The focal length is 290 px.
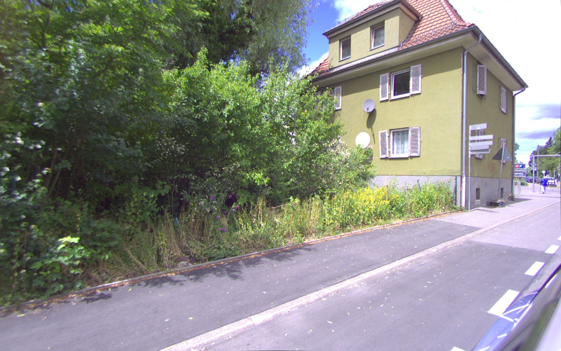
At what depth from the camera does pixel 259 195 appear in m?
6.93

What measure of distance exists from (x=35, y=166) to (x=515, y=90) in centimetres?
2292

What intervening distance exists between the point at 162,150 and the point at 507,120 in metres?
18.8

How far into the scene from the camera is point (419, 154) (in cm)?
1304

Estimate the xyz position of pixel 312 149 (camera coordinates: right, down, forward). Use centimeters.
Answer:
(110, -65, 883)

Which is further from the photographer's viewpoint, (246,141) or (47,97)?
(246,141)

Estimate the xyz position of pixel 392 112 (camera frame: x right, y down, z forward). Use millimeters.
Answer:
(5629, -2781, 14116)

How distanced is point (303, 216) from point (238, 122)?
8.15ft

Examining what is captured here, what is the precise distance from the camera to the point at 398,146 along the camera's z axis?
46.6ft

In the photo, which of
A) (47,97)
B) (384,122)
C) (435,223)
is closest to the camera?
(47,97)

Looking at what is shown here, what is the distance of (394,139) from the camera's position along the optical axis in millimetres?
14189

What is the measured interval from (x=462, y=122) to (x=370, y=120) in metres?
4.20

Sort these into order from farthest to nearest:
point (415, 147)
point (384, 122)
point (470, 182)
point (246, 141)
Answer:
point (384, 122), point (415, 147), point (470, 182), point (246, 141)

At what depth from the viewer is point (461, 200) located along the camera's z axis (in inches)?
465

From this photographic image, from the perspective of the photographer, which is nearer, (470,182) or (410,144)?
(470,182)

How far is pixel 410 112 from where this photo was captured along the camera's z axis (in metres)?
13.4

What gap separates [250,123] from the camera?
6574mm

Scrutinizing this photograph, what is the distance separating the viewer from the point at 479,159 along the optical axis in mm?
13145

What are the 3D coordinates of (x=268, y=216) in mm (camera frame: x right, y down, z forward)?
(-199, 970, 6658)

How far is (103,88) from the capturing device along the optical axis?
14.1 feet

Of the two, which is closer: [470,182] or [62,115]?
[62,115]

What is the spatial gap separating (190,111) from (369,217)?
5.47 m

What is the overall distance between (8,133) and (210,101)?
3.11m
